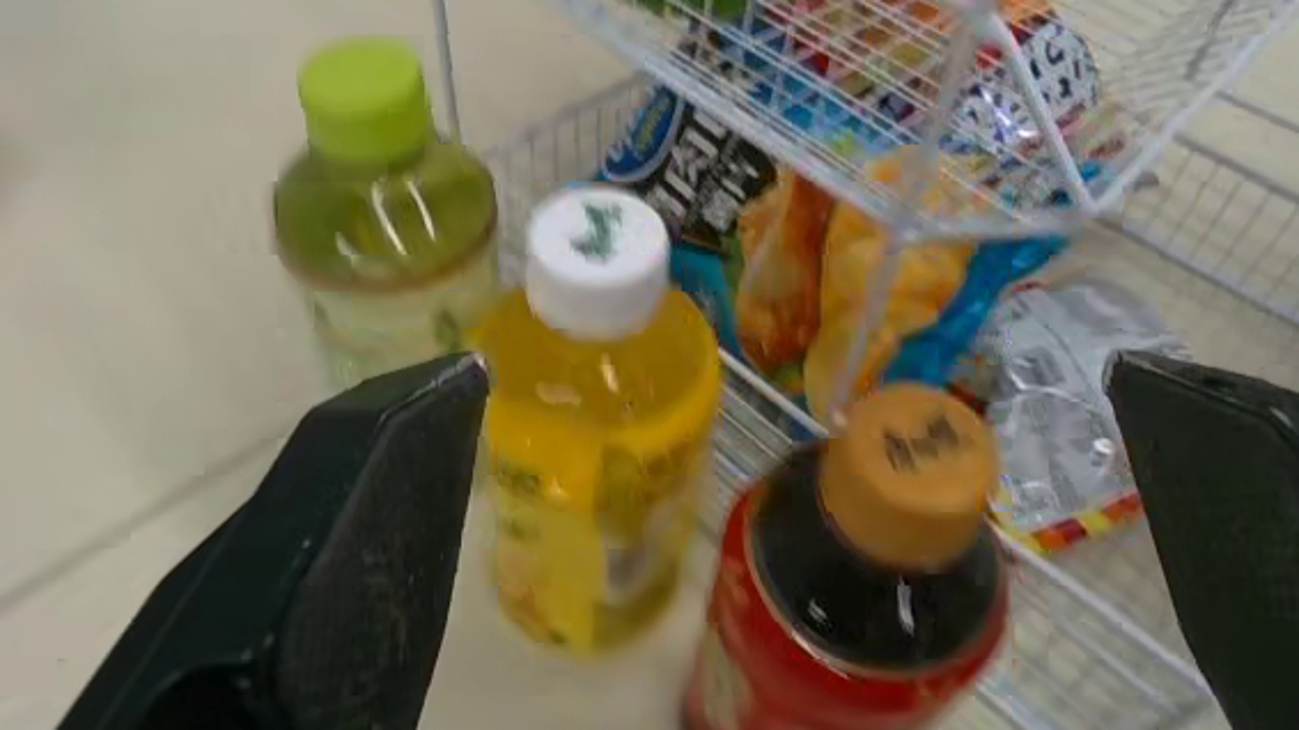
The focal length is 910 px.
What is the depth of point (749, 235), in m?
0.305
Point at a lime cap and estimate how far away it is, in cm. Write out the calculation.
Position in the image: (363, 95)
Edge pixels: (350, 37), (378, 162)
Size in the image = sqrt((378 - 350)^2 + (162 - 37)^2) = 128 px
Real size ≈ 3.2 cm
Distance = focal length * real size / size in the image = 910 * 3.2 / 128 = 22.8 cm
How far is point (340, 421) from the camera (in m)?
0.076
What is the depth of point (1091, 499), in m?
0.309
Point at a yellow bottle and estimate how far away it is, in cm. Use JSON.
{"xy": [604, 359], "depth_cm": 19.7}
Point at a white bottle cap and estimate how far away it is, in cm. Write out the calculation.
Position in the image: (593, 244)
Edge pixels: (597, 187), (597, 338)
Size in the image = 338 - 187 = 151 px
Real size ≈ 3.3 cm
Distance = focal length * real size / size in the image = 910 * 3.3 / 151 = 19.9 cm
